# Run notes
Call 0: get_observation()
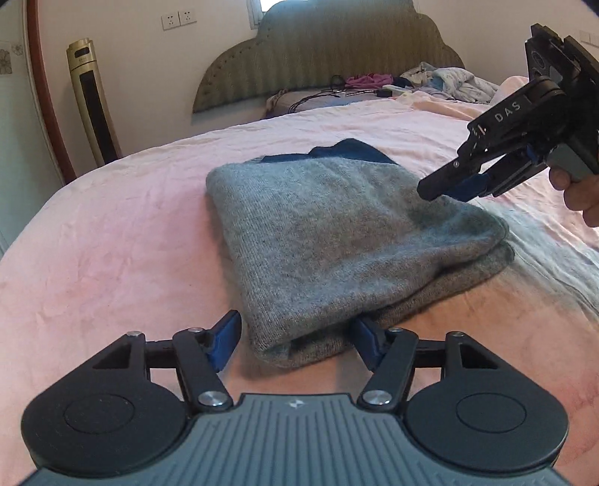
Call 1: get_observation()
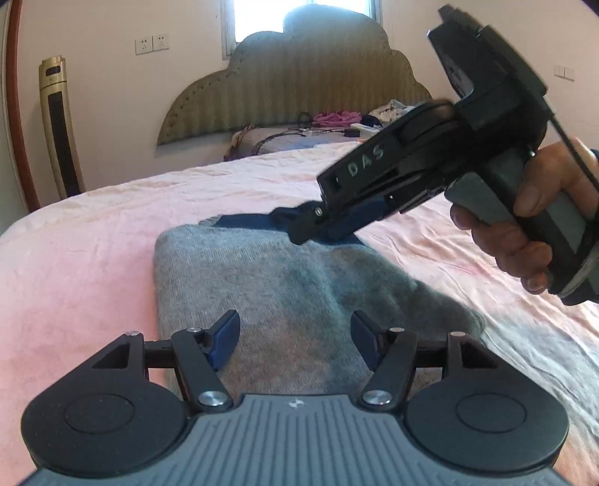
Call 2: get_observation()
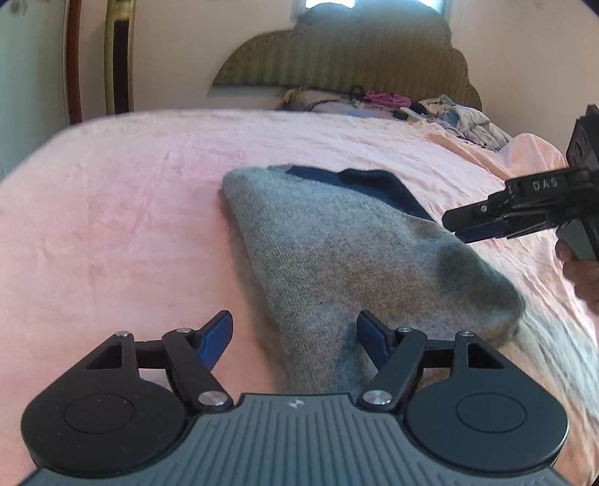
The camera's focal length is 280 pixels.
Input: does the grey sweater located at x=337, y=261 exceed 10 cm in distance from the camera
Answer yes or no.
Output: yes
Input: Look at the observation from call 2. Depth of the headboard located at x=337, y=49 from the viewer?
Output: 119.7 cm
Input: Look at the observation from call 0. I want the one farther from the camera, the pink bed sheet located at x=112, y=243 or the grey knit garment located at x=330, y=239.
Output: the pink bed sheet
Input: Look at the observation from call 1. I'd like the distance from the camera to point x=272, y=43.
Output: 115.3 cm
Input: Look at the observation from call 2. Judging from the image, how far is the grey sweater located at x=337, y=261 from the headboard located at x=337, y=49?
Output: 148.9 cm
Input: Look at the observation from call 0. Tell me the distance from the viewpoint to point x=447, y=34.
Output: 140.7 cm
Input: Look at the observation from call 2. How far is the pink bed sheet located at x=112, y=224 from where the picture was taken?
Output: 23.0 cm
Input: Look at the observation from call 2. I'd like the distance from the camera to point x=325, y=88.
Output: 133.5 cm
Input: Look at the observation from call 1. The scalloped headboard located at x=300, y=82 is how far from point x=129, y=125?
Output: 90.8 cm
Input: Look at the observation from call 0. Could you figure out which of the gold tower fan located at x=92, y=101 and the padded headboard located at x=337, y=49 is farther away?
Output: the padded headboard
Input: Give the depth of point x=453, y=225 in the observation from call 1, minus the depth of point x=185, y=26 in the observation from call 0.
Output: -61.7 cm
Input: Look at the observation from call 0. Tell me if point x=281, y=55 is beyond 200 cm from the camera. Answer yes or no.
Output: no
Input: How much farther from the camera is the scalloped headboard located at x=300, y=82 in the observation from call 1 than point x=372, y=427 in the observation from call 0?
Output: 128.0 cm
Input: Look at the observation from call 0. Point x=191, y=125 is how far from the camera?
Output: 122.8 cm
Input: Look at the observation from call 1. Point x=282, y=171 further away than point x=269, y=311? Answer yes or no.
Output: yes
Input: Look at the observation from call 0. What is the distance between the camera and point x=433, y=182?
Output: 16.3 cm
